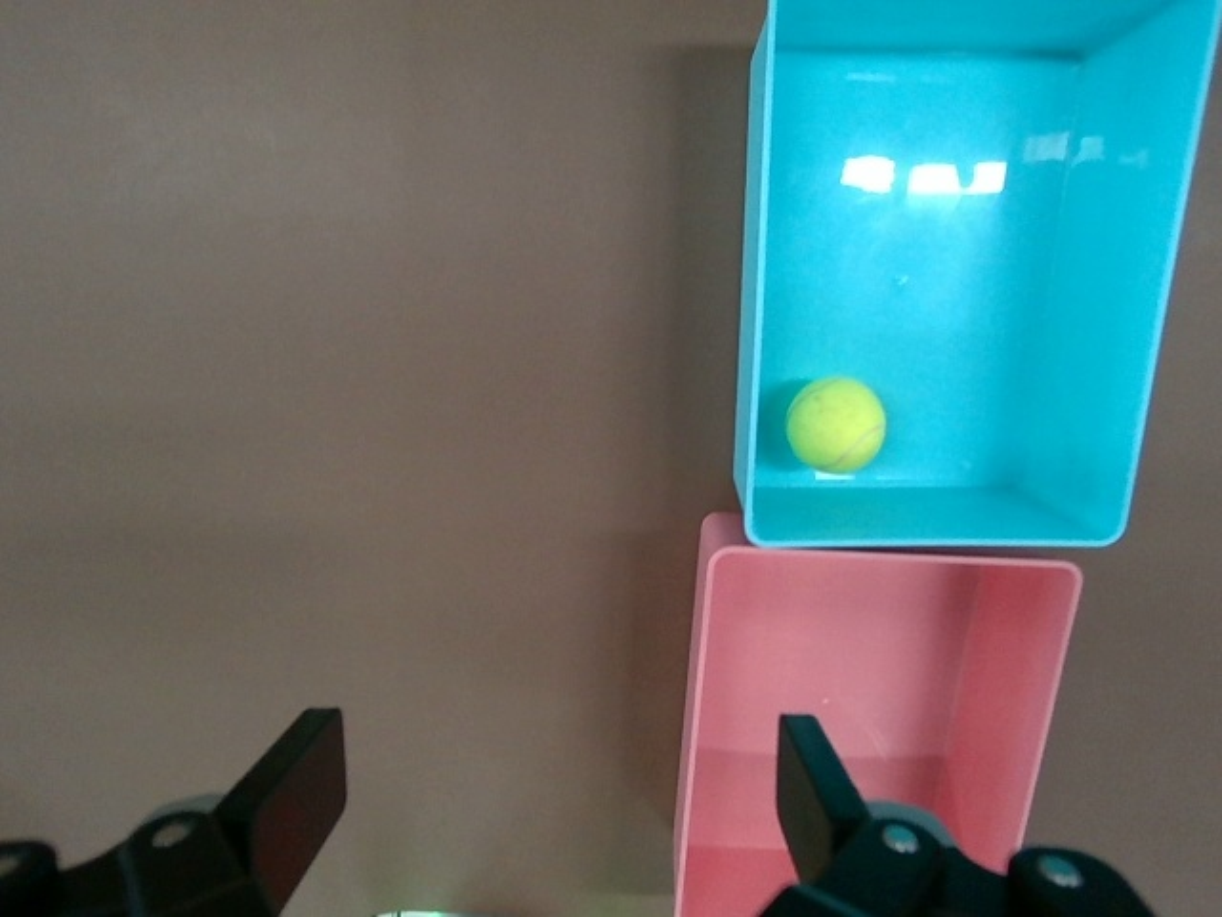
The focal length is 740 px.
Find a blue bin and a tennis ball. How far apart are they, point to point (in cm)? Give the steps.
Blue bin: at (969, 170), depth ≈ 50.1 cm
Tennis ball: at (837, 419), depth ≈ 48.2 cm
Gap across the image ≈ 19.6 cm
Depth gap = 50.1 - 48.2 = 1.9 cm
Distance = √(gap across the image² + depth gap²) = √(19.6² + 1.9²) = 19.7 cm
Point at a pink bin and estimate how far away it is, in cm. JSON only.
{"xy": [927, 658], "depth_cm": 58.8}
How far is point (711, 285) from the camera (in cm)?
51.6
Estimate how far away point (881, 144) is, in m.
0.496
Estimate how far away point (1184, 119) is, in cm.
40.9
